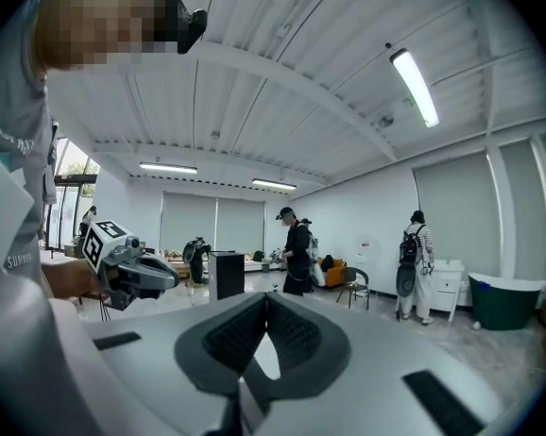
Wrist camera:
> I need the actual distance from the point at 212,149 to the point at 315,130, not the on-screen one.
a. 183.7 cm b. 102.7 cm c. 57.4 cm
a
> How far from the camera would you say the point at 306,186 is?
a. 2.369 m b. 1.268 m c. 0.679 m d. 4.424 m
d
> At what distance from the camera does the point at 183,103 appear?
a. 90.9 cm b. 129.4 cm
b
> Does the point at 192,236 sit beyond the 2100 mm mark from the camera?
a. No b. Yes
b
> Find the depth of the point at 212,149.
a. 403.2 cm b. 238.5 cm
b
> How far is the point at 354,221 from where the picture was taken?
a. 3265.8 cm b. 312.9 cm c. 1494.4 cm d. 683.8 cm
b
